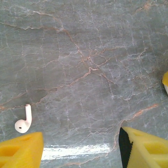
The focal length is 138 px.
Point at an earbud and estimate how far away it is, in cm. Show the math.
Position in the image: (24, 121)
Edges: (18, 131), (31, 110)
Span in the image = √((31 - 18)² + (131 - 110)²) = 25 px
Actual span ≈ 2.8 cm
Distance = focal length · actual span / span in the image = 138 · 2.8 / 25 = 15.5 cm
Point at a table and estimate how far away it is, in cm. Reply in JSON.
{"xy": [91, 52], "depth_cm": 19.6}
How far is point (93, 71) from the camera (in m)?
0.197
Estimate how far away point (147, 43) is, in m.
0.229
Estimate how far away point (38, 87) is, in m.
0.173
